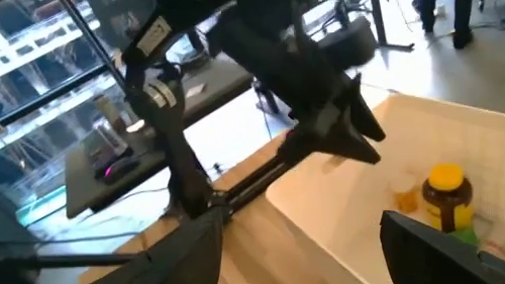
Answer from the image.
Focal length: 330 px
**So is the white label at pixel <159, 30> left of the fingers, or right of them?
A: right
B: left**
B

**What forward advance puts the fingertips level with the white label at pixel <159, 30>?
A: 19 centimetres
B: 31 centimetres**
B

**Does the robot need to move its hand up or down, as its camera sees things, to point at the white label at pixel <159, 30>?
A: down
B: up**
B

